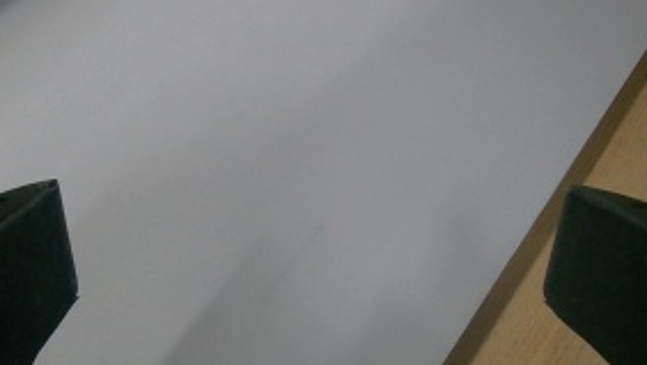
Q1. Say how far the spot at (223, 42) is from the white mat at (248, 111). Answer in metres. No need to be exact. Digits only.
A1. 0.03

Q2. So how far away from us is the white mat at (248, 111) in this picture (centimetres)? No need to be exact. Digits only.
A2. 16

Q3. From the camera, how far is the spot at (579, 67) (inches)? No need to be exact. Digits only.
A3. 7

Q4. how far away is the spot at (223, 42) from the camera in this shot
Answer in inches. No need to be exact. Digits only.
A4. 7

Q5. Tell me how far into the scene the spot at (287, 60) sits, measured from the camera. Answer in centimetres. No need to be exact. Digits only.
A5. 17

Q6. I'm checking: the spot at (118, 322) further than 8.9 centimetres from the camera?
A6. yep

